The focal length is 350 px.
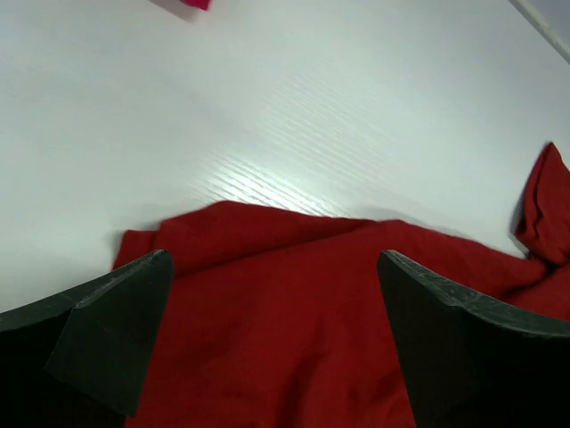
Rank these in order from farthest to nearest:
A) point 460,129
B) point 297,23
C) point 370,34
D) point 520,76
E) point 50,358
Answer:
1. point 520,76
2. point 460,129
3. point 370,34
4. point 297,23
5. point 50,358

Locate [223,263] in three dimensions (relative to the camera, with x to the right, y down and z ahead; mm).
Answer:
(-40, 28, 220)

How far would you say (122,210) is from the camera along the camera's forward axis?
0.214 m

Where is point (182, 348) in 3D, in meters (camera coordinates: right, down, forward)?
(-0.061, 0.075, 0.201)

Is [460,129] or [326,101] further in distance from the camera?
[460,129]

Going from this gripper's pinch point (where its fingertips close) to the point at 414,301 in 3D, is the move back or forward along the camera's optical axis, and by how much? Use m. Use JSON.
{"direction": "back", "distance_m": 0.040}

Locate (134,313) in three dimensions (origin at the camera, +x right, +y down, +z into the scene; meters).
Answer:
(-0.050, 0.031, 0.113)

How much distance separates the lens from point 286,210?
0.245m

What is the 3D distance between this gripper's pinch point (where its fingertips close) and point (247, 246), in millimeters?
81

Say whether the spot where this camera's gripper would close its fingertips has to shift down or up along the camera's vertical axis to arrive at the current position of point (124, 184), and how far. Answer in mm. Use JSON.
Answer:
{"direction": "up", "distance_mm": 38}

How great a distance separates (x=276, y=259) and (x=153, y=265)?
0.112 metres

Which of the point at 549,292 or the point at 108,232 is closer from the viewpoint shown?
the point at 108,232

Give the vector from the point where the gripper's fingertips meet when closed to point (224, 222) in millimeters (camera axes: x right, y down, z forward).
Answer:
(-34, -14, 74)

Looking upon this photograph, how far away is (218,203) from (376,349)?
0.169 meters

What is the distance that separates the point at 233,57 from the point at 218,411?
238 millimetres

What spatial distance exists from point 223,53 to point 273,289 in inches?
6.67

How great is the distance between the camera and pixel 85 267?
204 mm

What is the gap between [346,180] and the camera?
28.5 centimetres

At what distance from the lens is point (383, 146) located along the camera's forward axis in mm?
303

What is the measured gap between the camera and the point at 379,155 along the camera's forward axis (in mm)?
301

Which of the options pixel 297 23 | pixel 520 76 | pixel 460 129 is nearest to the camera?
pixel 297 23

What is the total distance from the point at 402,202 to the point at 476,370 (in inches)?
9.69

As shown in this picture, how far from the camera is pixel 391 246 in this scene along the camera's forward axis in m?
0.284

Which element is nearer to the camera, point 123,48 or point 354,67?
point 123,48

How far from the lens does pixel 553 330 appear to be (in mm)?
62

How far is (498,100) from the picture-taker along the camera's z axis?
1.228 feet

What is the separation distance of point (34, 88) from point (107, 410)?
19.0 centimetres
